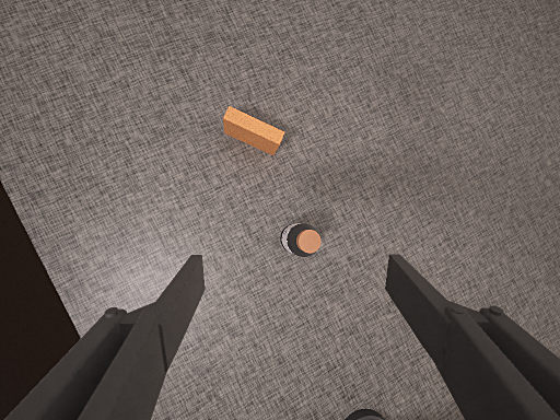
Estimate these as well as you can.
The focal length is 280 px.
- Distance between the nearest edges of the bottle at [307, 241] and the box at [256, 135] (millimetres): 115 mm
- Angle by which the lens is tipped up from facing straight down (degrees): 10°
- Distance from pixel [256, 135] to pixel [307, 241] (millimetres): 164 mm
